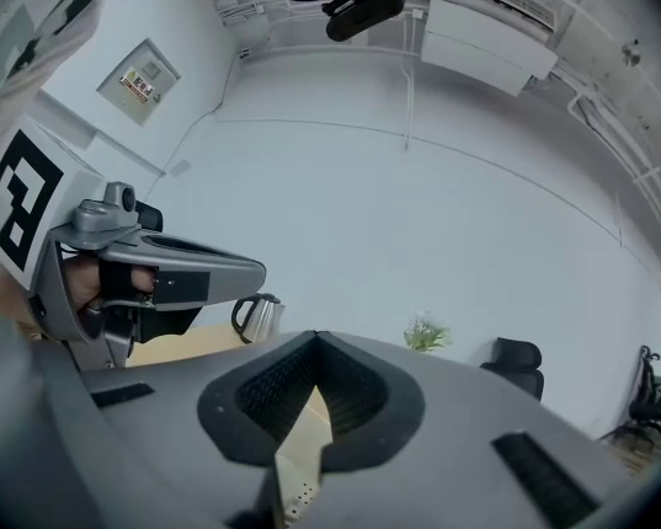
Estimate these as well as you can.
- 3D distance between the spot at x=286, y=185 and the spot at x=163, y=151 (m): 1.179
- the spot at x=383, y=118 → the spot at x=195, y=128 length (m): 1.632
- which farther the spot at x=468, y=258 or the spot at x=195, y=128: spot at x=195, y=128
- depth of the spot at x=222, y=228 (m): 1.098
